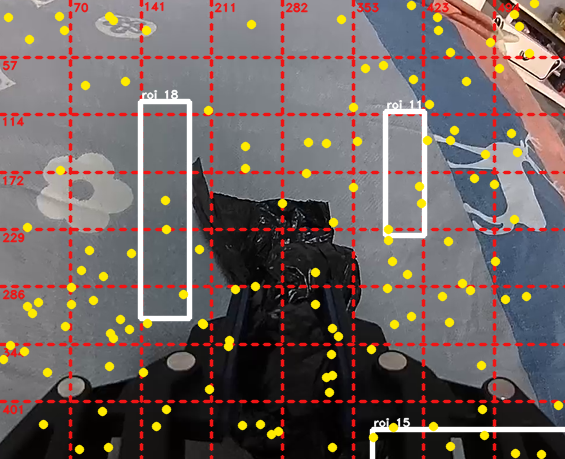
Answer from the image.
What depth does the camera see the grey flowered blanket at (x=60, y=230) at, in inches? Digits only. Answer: 5.5
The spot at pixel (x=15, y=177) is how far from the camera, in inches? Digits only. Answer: 5.6
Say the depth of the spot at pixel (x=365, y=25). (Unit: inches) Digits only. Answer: 12.0
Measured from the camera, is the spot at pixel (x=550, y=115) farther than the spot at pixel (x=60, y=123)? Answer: yes
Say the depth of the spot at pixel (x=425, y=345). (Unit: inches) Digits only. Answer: 6.4
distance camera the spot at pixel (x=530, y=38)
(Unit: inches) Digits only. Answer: 58.5
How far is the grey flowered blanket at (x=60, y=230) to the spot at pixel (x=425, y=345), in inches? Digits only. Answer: 7.0
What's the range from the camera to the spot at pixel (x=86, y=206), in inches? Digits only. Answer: 5.9
